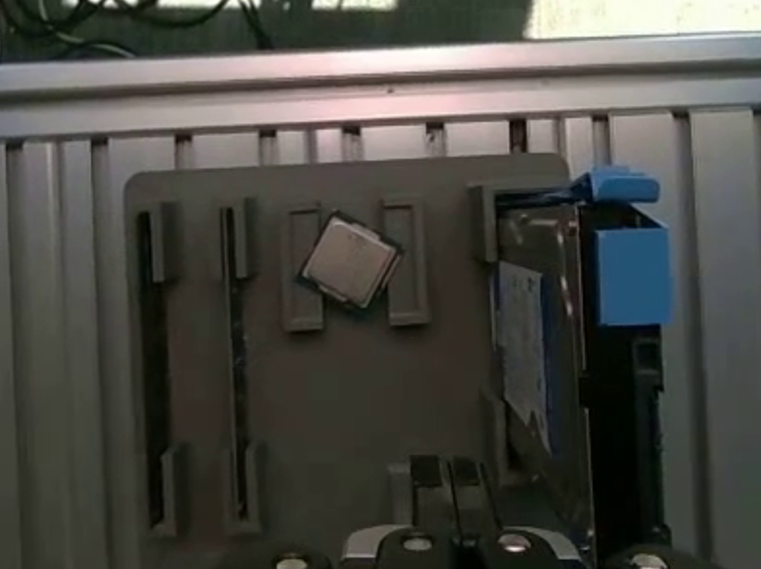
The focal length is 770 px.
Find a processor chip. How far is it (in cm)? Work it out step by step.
Position in the image: (351, 262)
Endpoints: (317, 245), (385, 281)
Size in pixels = sqrt((385 - 317)^2 + (281 - 245)^2) = 77 px
Physical size ≈ 3.5 cm
Distance = focal length * physical size / size in pixels = 770 * 3.5 / 77 = 35.0 cm
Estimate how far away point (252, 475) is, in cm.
33.2
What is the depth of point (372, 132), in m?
0.36
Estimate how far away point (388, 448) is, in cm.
35.1
